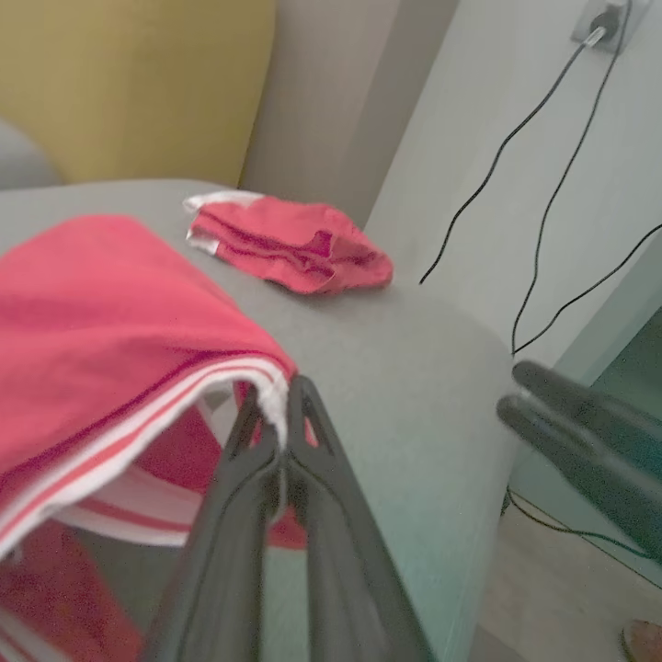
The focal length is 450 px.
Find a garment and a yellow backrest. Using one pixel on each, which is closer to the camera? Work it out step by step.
Garment: pixel (293, 242), depth ≈ 36.3 cm
Yellow backrest: pixel (121, 76), depth ≈ 57.8 cm
Compare the depths: 36.3 < 57.8
Closer to the camera: garment
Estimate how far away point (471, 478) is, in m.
0.297
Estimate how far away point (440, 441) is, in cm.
31.0
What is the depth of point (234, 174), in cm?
83.3
